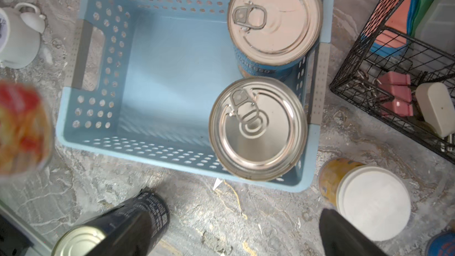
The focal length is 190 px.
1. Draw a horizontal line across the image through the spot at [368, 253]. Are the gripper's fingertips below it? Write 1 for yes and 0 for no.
0.
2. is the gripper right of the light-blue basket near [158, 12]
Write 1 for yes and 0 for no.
1
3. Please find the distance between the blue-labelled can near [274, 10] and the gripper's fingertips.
I'd put it at 16.5 cm.
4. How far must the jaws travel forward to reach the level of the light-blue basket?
The light-blue basket is 27.8 cm ahead.
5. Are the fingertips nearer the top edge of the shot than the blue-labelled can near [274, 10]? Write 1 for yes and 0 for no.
0.
